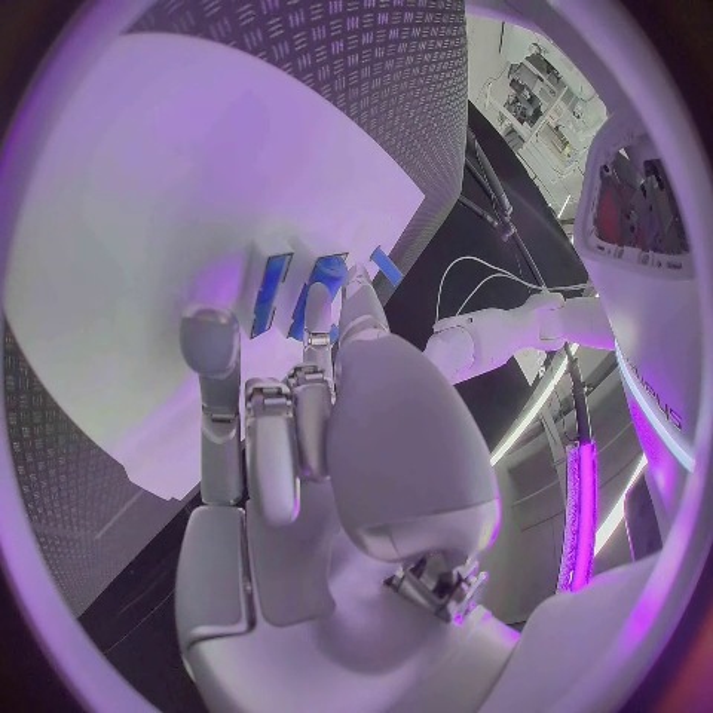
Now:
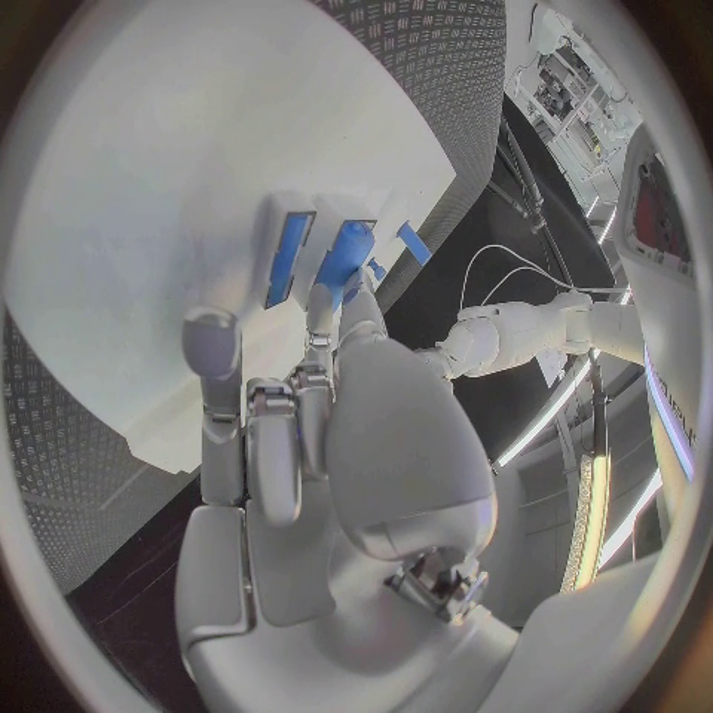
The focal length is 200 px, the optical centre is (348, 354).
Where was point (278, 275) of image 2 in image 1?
[261, 308]
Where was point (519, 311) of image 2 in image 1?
[492, 317]
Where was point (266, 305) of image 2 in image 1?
[252, 335]
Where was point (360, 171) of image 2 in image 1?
[331, 211]
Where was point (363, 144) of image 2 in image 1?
[332, 188]
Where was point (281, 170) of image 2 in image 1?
[262, 219]
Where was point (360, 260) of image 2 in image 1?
[335, 289]
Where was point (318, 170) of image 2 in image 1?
[294, 215]
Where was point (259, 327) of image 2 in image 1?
[245, 354]
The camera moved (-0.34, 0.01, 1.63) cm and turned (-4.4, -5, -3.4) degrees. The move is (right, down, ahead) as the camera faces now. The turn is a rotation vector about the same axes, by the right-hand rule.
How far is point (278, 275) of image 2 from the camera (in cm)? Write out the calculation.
Match in image 1: (261, 308)
Lens distortion: too large to triangulate
Depth: about 10.1 cm
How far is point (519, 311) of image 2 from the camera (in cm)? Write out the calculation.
Match in image 1: (492, 317)
Lens distortion: too large to triangulate
Depth: about 31.6 cm
